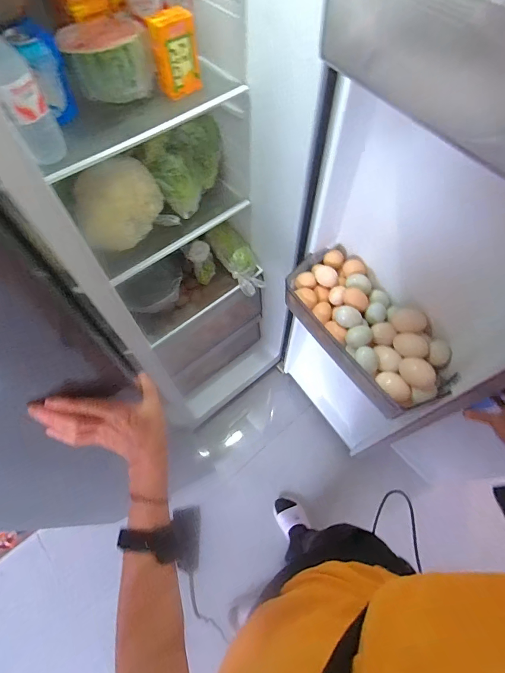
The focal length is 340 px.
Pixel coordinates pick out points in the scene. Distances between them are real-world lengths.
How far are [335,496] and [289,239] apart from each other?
955 millimetres

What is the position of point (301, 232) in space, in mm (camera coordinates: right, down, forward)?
(115, -247, 799)

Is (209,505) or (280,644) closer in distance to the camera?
(280,644)

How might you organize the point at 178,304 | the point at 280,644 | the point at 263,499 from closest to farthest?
the point at 280,644 → the point at 178,304 → the point at 263,499

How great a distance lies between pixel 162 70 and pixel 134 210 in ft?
0.845

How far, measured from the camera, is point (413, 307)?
634 mm

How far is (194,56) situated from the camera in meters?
0.588

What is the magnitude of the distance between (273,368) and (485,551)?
0.932 m

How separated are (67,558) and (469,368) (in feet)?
4.774

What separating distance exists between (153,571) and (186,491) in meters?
0.962

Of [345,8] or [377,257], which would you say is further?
[377,257]

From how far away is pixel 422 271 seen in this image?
580mm

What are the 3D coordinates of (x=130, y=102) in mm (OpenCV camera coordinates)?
(-213, -409, 590)

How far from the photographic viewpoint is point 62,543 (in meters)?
1.224

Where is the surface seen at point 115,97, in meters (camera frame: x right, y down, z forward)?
(-0.229, -0.399, 0.565)

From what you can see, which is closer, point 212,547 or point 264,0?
point 264,0

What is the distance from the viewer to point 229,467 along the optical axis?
130.3cm

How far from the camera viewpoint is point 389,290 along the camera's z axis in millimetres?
678

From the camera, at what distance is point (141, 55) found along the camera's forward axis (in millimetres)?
553

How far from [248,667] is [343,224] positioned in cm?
67.5

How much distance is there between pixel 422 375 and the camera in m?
0.579

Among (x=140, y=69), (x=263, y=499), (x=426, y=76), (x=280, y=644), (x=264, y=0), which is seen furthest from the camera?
(x=263, y=499)

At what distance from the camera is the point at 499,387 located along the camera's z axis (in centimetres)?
56.6
